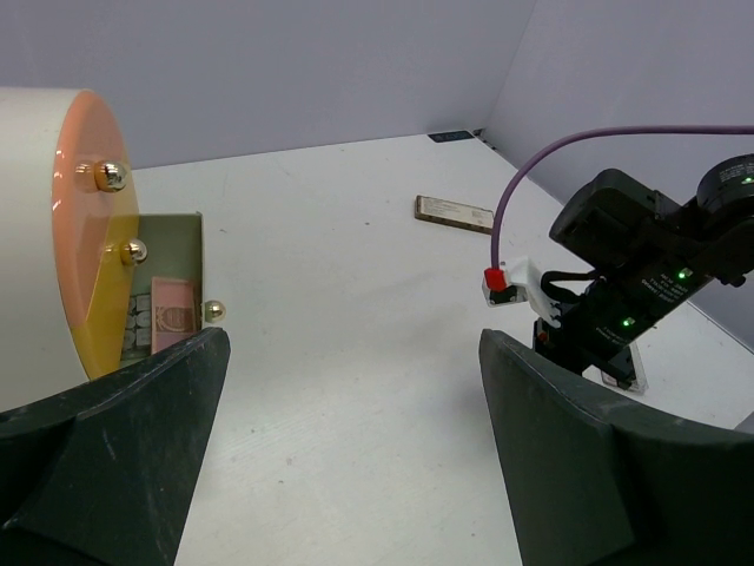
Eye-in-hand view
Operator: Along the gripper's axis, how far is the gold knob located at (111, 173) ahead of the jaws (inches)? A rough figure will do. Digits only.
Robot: 7
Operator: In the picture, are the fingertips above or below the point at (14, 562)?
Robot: above
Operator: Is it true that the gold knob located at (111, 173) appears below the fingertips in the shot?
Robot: no
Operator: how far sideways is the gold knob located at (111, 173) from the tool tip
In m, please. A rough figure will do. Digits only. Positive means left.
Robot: +0.17
